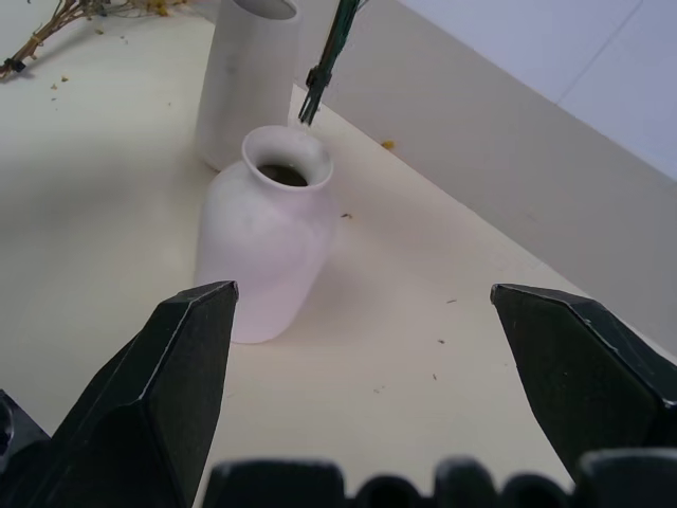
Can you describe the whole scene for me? Two white vases, one rounded and one taller and straighter, stand on a cream-coloured surface scattered with small dry bits. A bundle of dark green stems hangs into view near the top, and some dried plant stems lie at the upper left. Black gripper jaws reach in from the lower left and right.
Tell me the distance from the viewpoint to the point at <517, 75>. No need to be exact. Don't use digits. sixty-eight centimetres
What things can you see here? Two white vases, green stems, dried plant stems, small dry crumbs, a pale surface, black gripper jaws
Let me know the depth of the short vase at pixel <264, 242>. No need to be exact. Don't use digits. twenty-one centimetres
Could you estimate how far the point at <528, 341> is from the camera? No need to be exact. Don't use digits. nine centimetres
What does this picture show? It shows a gripper's view of two white vases on a pale surface, with bundled green stems and some dried plant stems nearby.
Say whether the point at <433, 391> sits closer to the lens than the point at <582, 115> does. yes
